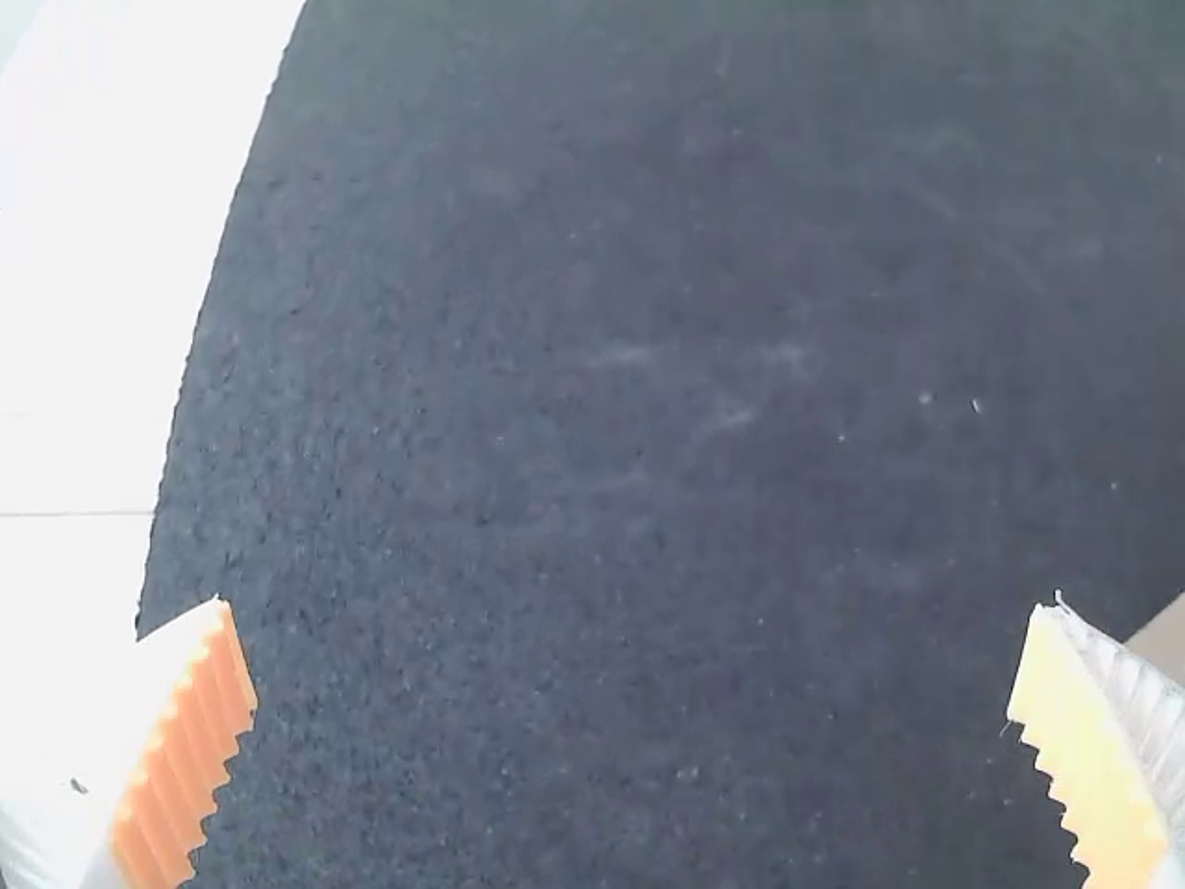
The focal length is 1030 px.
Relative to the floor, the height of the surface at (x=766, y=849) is zero inches.
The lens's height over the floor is twelve inches.
